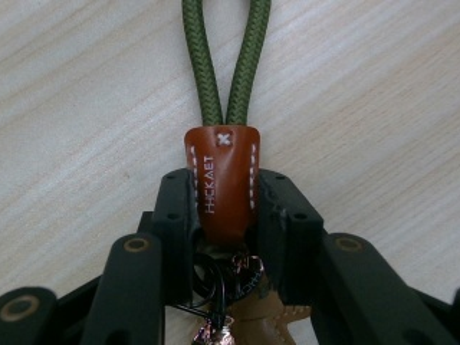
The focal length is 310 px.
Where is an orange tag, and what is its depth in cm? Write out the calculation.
Position in the image: (222, 147)
Edge pixels: (222, 125), (222, 245)
Apparent size = 245 − 125 = 120 px
Physical size ≈ 3.3 cm
Depth = focal length × physical size ÷ apparent size = 310 × 3.3 ÷ 120 = 8.5 cm
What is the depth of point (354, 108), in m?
0.11
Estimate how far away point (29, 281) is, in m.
0.12
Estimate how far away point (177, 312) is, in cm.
9.3
